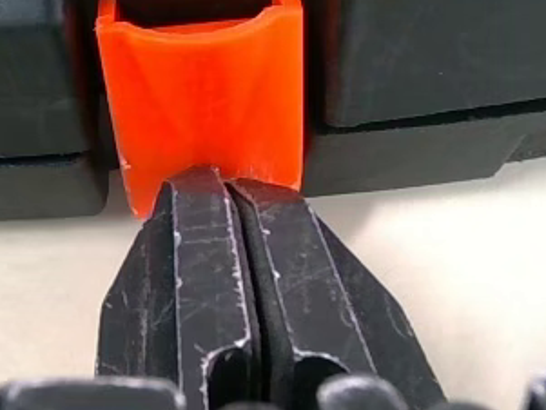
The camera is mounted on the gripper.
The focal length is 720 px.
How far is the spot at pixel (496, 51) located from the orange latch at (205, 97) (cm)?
Approximately 3.8 cm
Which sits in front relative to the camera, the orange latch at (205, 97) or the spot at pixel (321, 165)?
The orange latch at (205, 97)
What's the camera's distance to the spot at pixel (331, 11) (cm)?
Approximately 9.0 cm
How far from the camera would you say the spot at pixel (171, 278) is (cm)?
Approximately 7.0 cm
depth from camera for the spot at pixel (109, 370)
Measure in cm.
Approximately 6.3 cm
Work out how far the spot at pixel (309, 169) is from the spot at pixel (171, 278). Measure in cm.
Approximately 5.2 cm
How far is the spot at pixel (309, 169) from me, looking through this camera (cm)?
Approximately 11.8 cm
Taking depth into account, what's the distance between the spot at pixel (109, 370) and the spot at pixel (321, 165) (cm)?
Approximately 6.4 cm
